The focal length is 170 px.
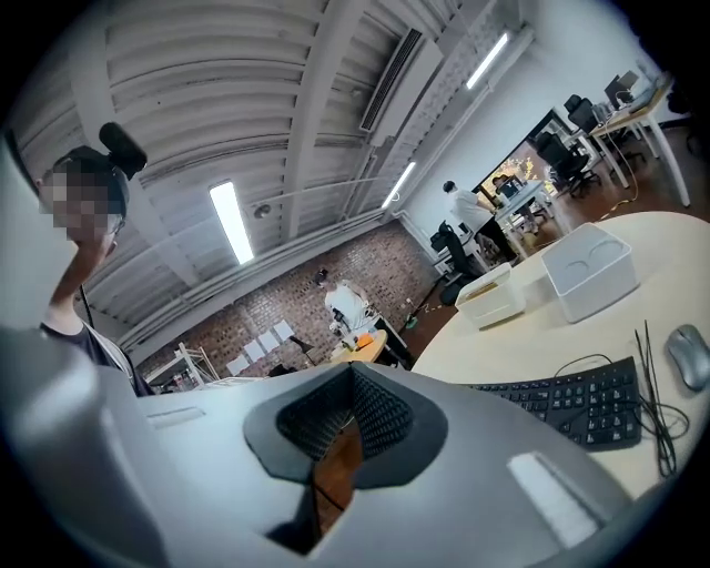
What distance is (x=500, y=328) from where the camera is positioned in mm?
405

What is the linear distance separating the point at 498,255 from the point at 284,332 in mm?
4120

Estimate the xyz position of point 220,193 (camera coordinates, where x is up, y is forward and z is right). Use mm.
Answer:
(656, 976, -1000)

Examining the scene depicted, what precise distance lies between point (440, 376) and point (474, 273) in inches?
62.41

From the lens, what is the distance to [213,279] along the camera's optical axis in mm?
1962

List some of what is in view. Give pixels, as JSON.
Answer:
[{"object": "keyboard", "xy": [577, 399]}, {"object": "mouse", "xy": [691, 354]}]

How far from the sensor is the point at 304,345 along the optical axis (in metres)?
1.605

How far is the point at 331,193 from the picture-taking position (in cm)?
287.8

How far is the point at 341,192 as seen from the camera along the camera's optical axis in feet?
9.907

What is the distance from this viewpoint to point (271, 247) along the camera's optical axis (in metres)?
2.967

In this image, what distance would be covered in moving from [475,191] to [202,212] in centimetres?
510.2

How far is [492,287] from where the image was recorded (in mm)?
412

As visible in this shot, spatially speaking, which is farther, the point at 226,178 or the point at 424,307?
the point at 424,307

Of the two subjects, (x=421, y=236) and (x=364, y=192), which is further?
(x=421, y=236)

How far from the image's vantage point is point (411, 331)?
303.5cm

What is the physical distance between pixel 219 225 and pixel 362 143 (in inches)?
93.07

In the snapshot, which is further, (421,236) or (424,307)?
(421,236)

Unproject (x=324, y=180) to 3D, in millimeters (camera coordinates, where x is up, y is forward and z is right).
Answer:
(1634, 2460, -473)
